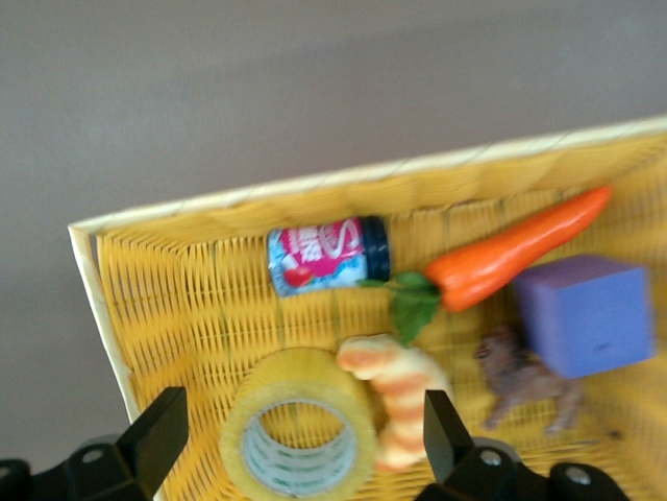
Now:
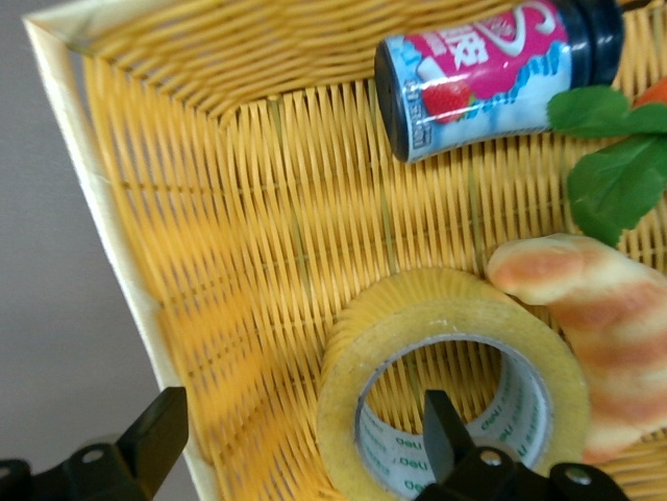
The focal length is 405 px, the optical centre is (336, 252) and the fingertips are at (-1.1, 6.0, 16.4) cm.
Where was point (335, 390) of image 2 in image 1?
[231, 425]
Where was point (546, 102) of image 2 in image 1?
[355, 280]
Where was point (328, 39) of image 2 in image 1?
[241, 224]
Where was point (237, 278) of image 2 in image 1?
[183, 345]
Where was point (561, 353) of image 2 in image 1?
[359, 413]
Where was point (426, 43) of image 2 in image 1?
[290, 244]
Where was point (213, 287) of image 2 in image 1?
[166, 353]
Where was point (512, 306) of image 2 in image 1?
[335, 385]
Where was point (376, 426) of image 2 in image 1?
[265, 442]
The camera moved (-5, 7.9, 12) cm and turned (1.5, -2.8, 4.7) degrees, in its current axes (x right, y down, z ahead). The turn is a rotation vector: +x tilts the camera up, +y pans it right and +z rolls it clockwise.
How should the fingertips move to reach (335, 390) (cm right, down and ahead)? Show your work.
Match in image 1: (231, 425)
Lens distortion: small
With the camera's turn undone = (231, 425) rotated by (-1.5, 2.8, -4.7) degrees = (266, 443)
Disparity in x = 266 - 335 = -69 px
Pixels from centre = 266 - 336 = -70 px
Depth = (focal length * move right - pixels from centre * move ahead) / disparity = (405 * (-5) - (-70) * 12) / (-69) = (-2025 - (-840)) / (-69) = -1185 / (-69) = 17.2 cm
Right of the camera = (x - centre x) * depth / focal length = (335 - 336) * 17.2 / 405 = 0.0 cm
Down from the camera = (y - centre y) * depth / focal length = (390 - 252) * 17.2 / 405 = 5.9 cm
From the fingertips = (right, down, depth) - fingertips = (0.0, 5.9, 17.2) - (-1.1, 6.0, 16.4) = (1.1, -0.1, 0.8) cm
Is that point where the fingertips would close? maybe
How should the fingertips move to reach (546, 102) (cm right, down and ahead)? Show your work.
Match in image 1: (355, 280)
Lens distortion: small
With the camera's turn undone = (355, 280) rotated by (-1.5, 2.8, -4.7) degrees = (378, 288)
Disparity in y = 288 - 102 = 186 px
Pixels from centre = 288 - 252 = 36 px
Depth = (focal length * move down - pixels from centre * move ahead) / disparity = (405 * 7.9 - 36 * 12) / 186 = (3199.5 - 432) / 186 = 2767.5 / 186 = 14.9 cm
Right of the camera = (x - centre x) * depth / focal length = (546 - 336) * 14.9 / 405 = 7.7 cm
Down from the camera = (y - centre y) * depth / focal length = (102 - 252) * 14.9 / 405 = -5.5 cm
From the fingertips = (right, down, depth) - fingertips = (7.7, -5.5, 14.9) - (-1.1, 6.0, 16.4) = (8.8, -11.5, -1.5) cm
Is that point where the fingertips would close? no
